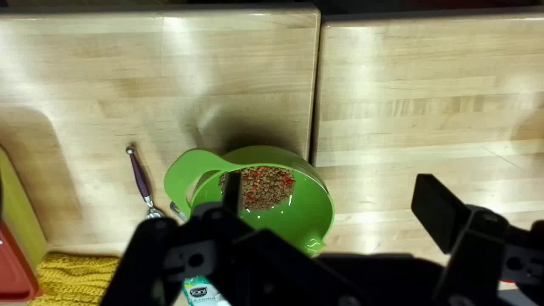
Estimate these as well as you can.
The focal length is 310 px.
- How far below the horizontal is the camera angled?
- around 55 deg
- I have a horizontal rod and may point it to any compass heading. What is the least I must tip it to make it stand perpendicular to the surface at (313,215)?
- around 21 deg
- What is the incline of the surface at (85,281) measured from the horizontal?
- around 9 deg
